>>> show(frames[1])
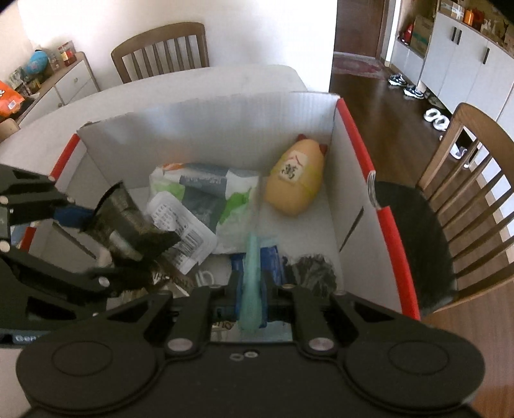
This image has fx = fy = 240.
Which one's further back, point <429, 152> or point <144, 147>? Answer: Point <429, 152>
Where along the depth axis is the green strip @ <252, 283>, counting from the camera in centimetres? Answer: 12.1 centimetres
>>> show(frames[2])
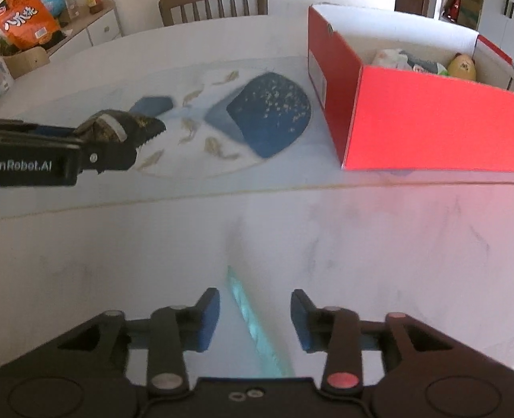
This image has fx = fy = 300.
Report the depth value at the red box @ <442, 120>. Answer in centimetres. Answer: 22.0 centimetres
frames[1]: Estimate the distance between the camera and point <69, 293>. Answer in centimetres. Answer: 9.0 centimetres
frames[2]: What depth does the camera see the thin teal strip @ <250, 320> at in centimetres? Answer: 19.3 centimetres
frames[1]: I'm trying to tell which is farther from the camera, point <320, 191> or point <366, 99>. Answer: Point <366, 99>
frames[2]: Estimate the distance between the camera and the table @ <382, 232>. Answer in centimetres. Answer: 22.9 centimetres
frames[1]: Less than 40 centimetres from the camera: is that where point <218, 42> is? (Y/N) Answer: N
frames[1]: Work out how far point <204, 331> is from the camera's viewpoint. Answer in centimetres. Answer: 6.5 centimetres
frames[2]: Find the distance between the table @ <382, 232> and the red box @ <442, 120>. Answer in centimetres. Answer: 11.7 centimetres
